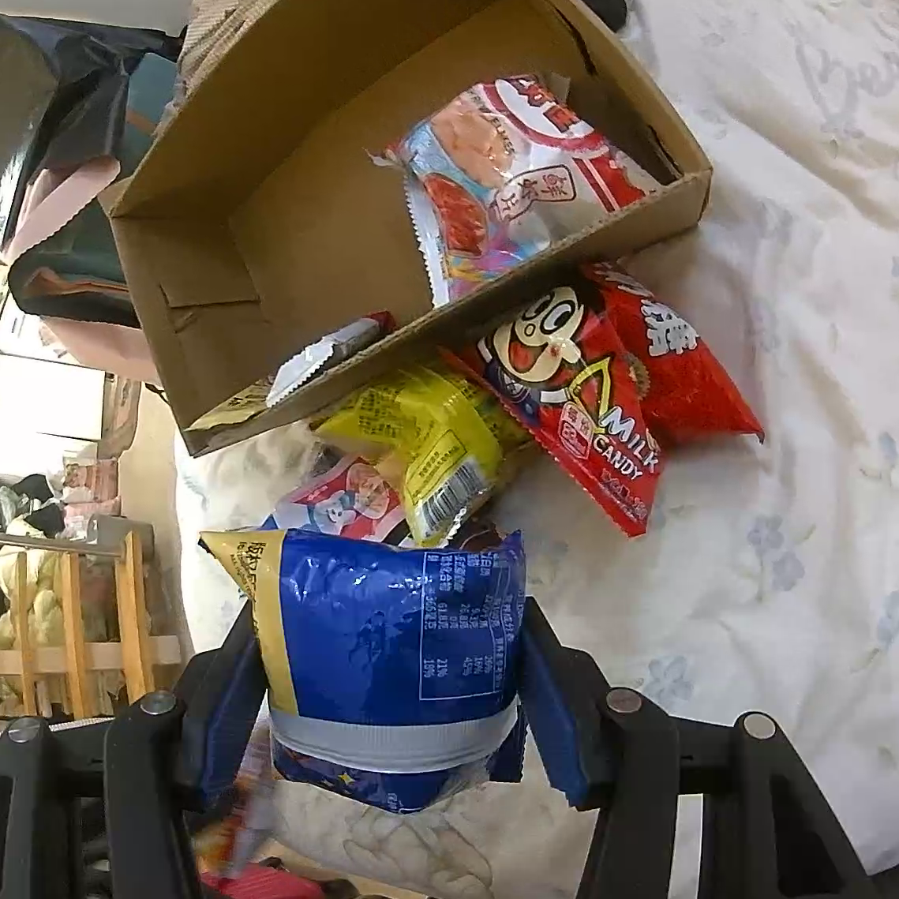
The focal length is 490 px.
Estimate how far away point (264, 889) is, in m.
0.779
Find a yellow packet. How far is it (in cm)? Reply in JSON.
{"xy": [434, 432], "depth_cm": 19.5}
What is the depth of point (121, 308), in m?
0.566
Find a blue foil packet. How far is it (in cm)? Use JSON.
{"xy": [391, 652], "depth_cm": 8.9}
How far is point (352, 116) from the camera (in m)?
0.244
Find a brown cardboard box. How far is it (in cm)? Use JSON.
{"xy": [259, 228], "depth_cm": 31.4}
